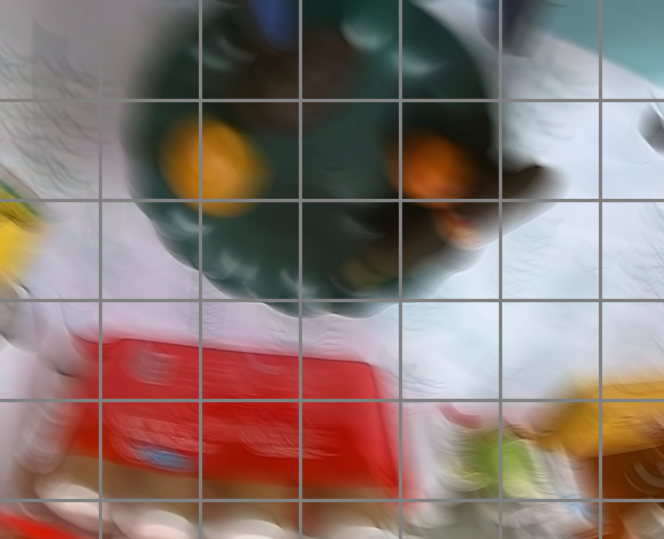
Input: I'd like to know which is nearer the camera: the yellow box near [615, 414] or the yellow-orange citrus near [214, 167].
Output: the yellow-orange citrus
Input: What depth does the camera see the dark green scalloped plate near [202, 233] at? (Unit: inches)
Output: 13.2 inches
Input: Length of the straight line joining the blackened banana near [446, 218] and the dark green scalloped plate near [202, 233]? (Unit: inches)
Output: 6.7 inches
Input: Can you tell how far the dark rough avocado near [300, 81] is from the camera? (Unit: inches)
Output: 8.9 inches
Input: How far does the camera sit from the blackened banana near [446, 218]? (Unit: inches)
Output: 11.8 inches
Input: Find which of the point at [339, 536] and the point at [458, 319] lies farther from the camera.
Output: the point at [458, 319]
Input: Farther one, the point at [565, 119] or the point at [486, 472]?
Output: the point at [486, 472]
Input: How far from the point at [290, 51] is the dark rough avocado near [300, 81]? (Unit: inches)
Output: 0.7 inches
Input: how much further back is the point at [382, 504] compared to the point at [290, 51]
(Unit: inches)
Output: 3.8 inches
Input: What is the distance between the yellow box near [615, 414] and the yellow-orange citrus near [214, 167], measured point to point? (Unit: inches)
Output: 20.6 inches
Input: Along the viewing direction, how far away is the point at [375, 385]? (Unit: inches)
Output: 17.0 inches
